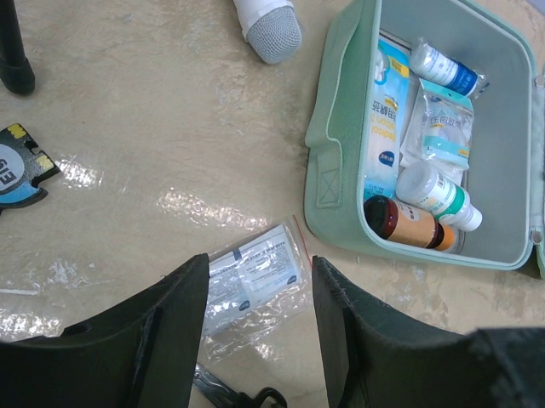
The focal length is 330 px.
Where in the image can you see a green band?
(456,204)

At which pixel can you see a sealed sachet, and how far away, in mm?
(443, 127), 351 mm

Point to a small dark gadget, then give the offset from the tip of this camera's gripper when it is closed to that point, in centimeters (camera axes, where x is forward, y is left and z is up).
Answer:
[19, 166], offset (6.4, 15.9, 5.1)

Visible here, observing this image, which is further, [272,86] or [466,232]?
[466,232]

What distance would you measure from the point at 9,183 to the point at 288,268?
214 millimetres

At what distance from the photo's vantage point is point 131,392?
66 mm

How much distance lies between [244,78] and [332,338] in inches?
10.35

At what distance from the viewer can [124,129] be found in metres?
0.257

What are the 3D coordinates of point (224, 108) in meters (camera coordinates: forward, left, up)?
(0.293, 0.047, 0.087)

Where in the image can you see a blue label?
(463, 79)

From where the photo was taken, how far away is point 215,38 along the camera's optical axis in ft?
0.965

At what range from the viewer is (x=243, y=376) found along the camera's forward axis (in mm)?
281

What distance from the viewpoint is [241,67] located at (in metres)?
0.303

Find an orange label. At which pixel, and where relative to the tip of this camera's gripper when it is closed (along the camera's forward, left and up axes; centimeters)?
(407, 225), offset (15.6, -12.7, 0.7)

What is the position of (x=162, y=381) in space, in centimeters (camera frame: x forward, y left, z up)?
(8.4, 2.9, -4.4)

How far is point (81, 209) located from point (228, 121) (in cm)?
13.7

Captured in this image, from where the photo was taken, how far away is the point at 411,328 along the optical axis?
0.070 metres

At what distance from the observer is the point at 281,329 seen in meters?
0.299

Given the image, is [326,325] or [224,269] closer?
[326,325]

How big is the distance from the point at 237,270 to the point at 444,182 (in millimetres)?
221

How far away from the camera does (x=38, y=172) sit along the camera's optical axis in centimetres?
21.7
